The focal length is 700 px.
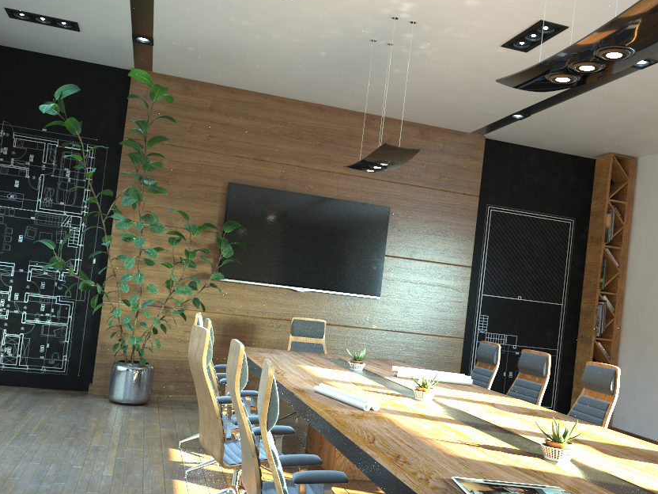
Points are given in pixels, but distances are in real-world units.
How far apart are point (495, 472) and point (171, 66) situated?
6.51 metres

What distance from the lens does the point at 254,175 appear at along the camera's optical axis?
8449 mm

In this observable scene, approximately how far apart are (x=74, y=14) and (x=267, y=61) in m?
1.86

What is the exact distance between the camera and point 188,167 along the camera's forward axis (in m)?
8.26

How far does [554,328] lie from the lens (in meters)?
9.49

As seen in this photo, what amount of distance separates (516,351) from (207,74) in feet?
17.4

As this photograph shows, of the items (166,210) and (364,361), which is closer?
(364,361)

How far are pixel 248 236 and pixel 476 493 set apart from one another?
6444 mm

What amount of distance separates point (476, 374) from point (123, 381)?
3.65 m

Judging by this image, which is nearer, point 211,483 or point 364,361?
point 211,483

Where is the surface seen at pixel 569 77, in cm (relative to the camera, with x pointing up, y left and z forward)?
(79, -112, 327)

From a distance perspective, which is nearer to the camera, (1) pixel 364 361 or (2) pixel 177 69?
(1) pixel 364 361

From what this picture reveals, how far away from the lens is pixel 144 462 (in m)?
5.18

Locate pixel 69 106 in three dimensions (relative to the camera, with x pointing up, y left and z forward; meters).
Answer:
(1.58, 2.92, 8.06)

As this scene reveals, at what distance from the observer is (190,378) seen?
321 inches

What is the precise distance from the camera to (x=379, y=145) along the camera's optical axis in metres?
8.86

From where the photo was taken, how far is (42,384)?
7855mm

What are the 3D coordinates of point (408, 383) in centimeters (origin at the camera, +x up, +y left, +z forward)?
(-103, -60, 523)

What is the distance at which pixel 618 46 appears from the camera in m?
2.88

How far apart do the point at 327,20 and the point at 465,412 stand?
363 cm

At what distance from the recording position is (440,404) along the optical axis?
4.31m

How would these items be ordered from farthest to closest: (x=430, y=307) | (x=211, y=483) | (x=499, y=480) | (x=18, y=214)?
(x=430, y=307)
(x=18, y=214)
(x=211, y=483)
(x=499, y=480)

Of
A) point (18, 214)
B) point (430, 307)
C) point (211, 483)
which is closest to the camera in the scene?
point (211, 483)
